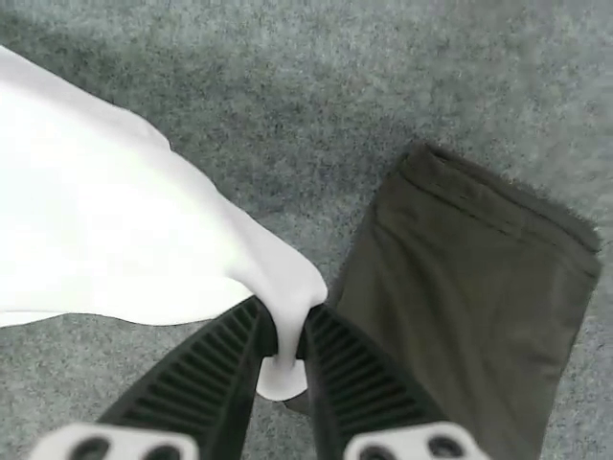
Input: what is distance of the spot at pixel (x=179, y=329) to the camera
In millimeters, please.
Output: 257 mm
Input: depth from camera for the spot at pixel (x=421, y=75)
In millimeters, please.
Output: 264 mm
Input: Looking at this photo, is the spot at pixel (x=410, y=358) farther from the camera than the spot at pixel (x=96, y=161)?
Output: Yes
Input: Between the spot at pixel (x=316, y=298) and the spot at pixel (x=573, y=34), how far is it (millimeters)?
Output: 262 mm
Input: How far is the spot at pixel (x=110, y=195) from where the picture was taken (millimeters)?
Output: 151 mm
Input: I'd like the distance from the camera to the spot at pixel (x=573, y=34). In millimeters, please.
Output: 275 mm
